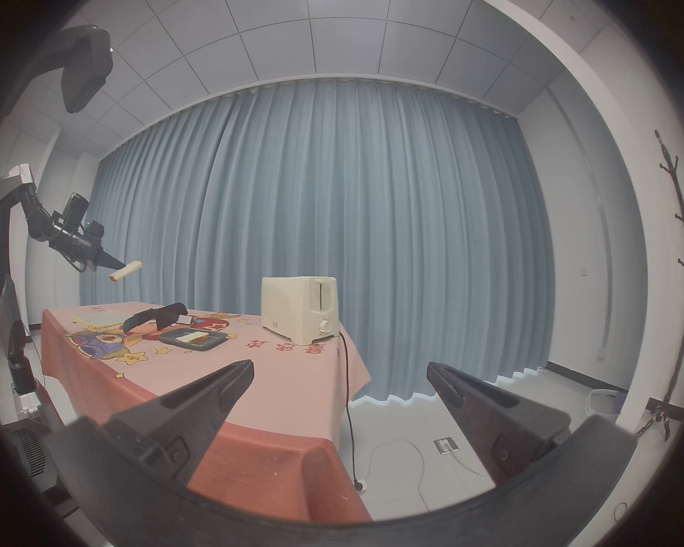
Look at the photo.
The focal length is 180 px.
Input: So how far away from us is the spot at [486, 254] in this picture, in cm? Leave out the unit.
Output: 121
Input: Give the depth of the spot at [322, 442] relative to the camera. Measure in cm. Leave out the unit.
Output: 14
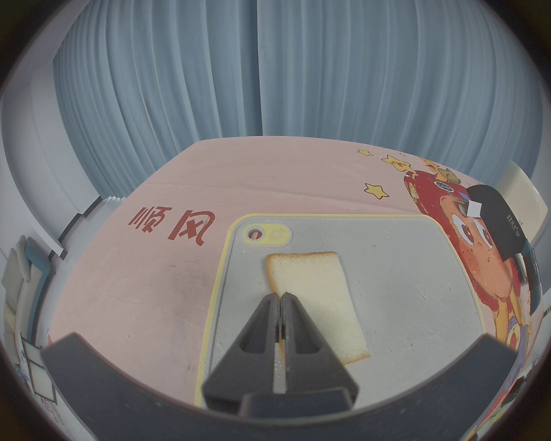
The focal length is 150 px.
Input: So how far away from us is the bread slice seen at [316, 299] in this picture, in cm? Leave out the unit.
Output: 9
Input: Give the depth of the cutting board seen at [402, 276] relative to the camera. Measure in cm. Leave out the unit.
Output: 10
